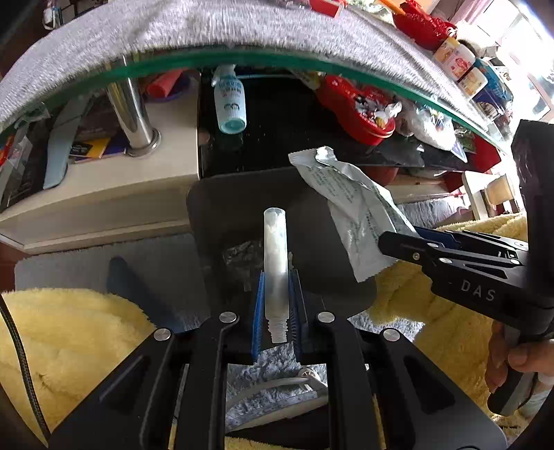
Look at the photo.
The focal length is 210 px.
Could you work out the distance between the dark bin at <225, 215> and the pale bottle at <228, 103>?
I'd say 0.149 m.

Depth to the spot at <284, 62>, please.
Looks like 0.109 m.

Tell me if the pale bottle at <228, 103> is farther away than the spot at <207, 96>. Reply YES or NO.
NO

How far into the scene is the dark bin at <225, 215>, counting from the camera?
Close to 0.225 m.

